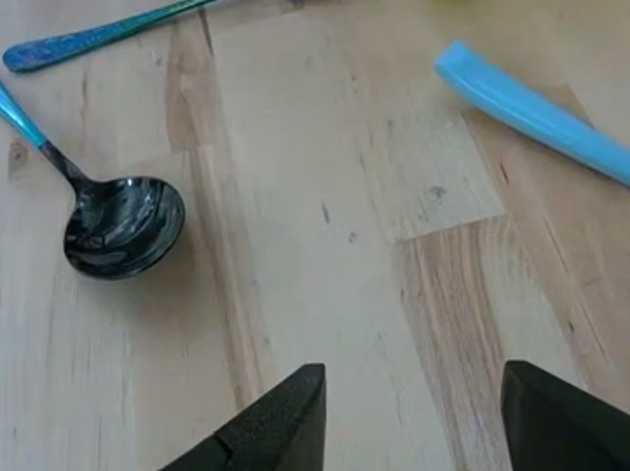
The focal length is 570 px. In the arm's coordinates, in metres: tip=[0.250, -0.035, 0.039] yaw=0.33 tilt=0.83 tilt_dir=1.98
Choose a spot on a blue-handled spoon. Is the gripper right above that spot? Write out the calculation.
Blue-handled spoon: at (128, 213)
Spot straight below the gripper: (418, 446)
Error right in the picture ≈ -0.091 m
Error up in the picture ≈ 0.073 m
Picture right, in the arm's axes = (cos(yaw), sin(yaw)) = (cos(0.33), sin(0.33)) = (0.946, 0.324)
Picture up, in the arm's axes = (-sin(yaw), cos(yaw)) = (-0.324, 0.946)
Move = error right × picture right + error up × picture up = -0.091 × (0.946, 0.324) + 0.073 × (-0.324, 0.946) = (-0.110, 0.040) m
Goal = tip + move = (0.250, -0.035) + (-0.110, 0.040) = (0.140, 0.005) m
Length of the move = √((-0.110)² + 0.040²) = 0.117 m
Lined up (within 0.02 m)? 0.117 ≥ 0.02, so no
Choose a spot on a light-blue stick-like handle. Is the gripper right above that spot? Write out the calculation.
Light-blue stick-like handle: at (477, 81)
Spot straight below the gripper: (418, 446)
Error right in the picture ≈ 0.026 m
Error up in the picture ≈ 0.125 m
Picture right, in the arm's axes = (cos(yaw), sin(yaw)) = (cos(0.33), sin(0.33)) = (0.946, 0.324)
Picture up, in the arm's axes = (-sin(yaw), cos(yaw)) = (-0.324, 0.946)
Move = error right × picture right + error up × picture up = 0.026 × (0.946, 0.324) + 0.125 × (-0.324, 0.946) = (-0.016, 0.127) m
Goal = tip + move = (0.250, -0.035) + (-0.016, 0.127) = (0.234, 0.092) m
Length of the move = √((-0.016)² + 0.127²) = 0.128 m
Lined up (within 0.02 m)? 0.128 ≥ 0.02, so no
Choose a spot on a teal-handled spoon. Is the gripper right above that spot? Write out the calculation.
Teal-handled spoon: at (20, 60)
Spot straight below the gripper: (418, 446)
Error right in the picture ≈ -0.167 m
Error up in the picture ≈ 0.167 m
Picture right, in the arm's axes = (cos(yaw), sin(yaw)) = (cos(0.33), sin(0.33)) = (0.946, 0.324)
Picture up, in the arm's axes = (-sin(yaw), cos(yaw)) = (-0.324, 0.946)
Move = error right × picture right + error up × picture up = -0.167 × (0.946, 0.324) + 0.167 × (-0.324, 0.946) = (-0.212, 0.104) m
Goal = tip + move = (0.250, -0.035) + (-0.212, 0.104) = (0.038, 0.069) m
Length of the move = √((-0.212)² + 0.104²) = 0.236 m
Lined up (within 0.02 m)? 0.236 ≥ 0.02, so no
